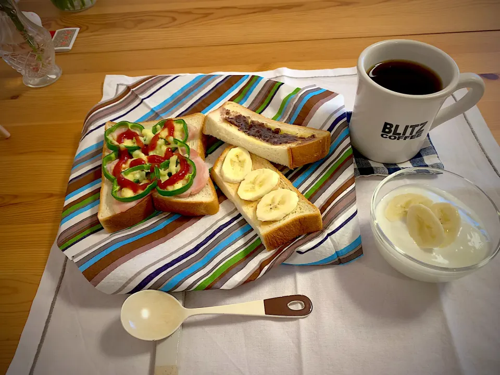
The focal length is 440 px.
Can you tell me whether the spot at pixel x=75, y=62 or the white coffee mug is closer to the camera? The white coffee mug
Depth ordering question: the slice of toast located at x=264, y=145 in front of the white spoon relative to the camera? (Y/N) N
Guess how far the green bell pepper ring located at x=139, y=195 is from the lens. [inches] Approximately 15.4 inches
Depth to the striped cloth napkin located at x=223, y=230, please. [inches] Approximately 15.1 inches
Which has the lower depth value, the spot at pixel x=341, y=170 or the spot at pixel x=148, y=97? The spot at pixel x=341, y=170
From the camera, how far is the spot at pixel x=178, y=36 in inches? Approximately 22.7 inches
